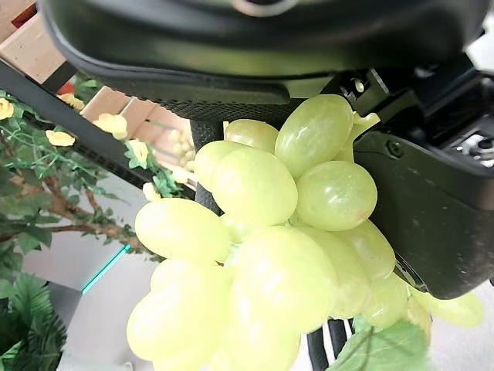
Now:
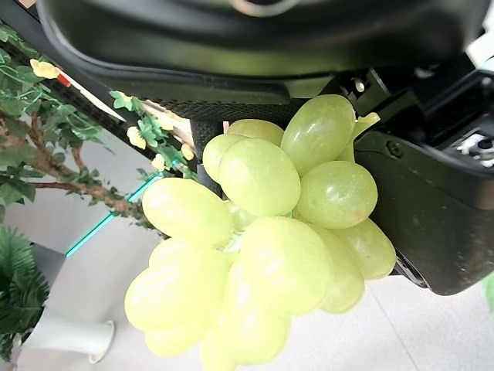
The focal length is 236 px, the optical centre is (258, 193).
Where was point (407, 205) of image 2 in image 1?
on the gripper
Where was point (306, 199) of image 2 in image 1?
moved
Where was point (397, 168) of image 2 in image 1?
on the gripper
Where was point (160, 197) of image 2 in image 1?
moved
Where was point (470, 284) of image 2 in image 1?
on the gripper
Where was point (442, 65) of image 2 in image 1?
on the gripper
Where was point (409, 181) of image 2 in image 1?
on the gripper
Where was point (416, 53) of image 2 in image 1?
on the gripper
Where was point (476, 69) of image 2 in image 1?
on the gripper
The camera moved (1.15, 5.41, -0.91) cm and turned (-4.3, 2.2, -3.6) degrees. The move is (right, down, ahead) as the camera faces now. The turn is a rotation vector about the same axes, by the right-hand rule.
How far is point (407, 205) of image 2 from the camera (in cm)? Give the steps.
In image 1: it moves with the camera, so can't triangulate
Depth ≈ 6.9 cm
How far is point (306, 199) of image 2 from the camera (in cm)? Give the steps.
In image 1: it moved, so can't triangulate
Depth ≈ 7.5 cm
